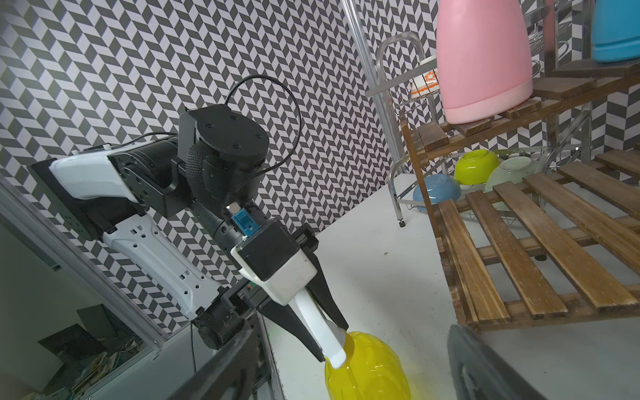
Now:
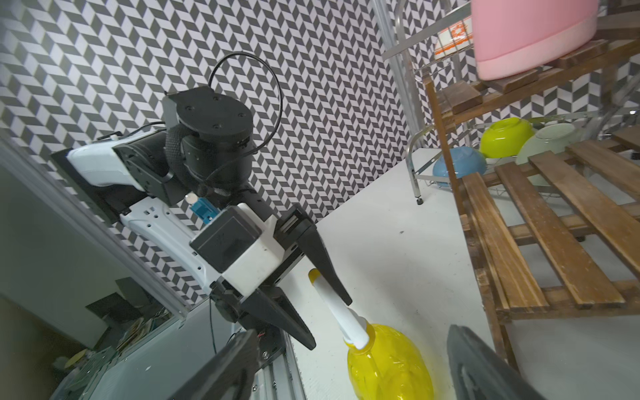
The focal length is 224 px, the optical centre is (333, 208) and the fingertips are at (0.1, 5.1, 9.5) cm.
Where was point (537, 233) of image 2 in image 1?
[500, 253]
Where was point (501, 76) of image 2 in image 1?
[463, 122]
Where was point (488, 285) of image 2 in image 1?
[459, 300]
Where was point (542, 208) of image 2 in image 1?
[504, 231]
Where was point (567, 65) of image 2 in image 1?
[512, 117]
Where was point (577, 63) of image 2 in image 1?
[519, 116]
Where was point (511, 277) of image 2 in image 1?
[480, 293]
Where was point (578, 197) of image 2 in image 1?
[532, 222]
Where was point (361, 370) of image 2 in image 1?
[338, 381]
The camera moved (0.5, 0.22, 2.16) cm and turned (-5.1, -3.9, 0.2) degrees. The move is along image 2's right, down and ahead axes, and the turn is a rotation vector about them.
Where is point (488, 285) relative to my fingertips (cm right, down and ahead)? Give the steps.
Match in image 1: (459, 300)
Lens distortion: small
Corrected for the turn = (459, 300) rotated by (5.1, 3.9, -0.2) degrees = (476, 280)
Disparity in x = 476 - 488 = -12 px
Pixels from centre = 476 - 333 = 143 px
Depth = (focal length * move right - pixels from centre * move ahead) / disparity = (224 * 0.5 - 143 * 2.16) / (-12) = (112 - 308.88) / (-12) = -196.88 / (-12) = 16.4 cm
Right of the camera ≈ 11.3 cm
Down from the camera ≈ 5.2 cm
From the fingertips = (right, down, depth) - fingertips = (11.3, 5.2, 16.4) - (0.1, 5.1, 9.5) = (11.2, 0.1, 6.9) cm
Between the fingers? no
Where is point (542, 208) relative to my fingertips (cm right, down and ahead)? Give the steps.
Match in image 1: (504, 231)
Lens distortion: small, but non-square pixels can throw off triangulation
Depth ≈ 22.0 cm
Right of the camera = (x - centre x) * depth / focal length = (542 - 333) * 22.0 / 224 = 20.5 cm
Down from the camera = (y - centre y) * depth / focal length = (208 - 208) * 22.0 / 224 = 0.0 cm
From the fingertips = (right, down, depth) - fingertips = (20.5, 0.0, 22.0) - (0.1, 5.1, 9.5) = (20.4, -5.1, 12.5) cm
Between the fingers? no
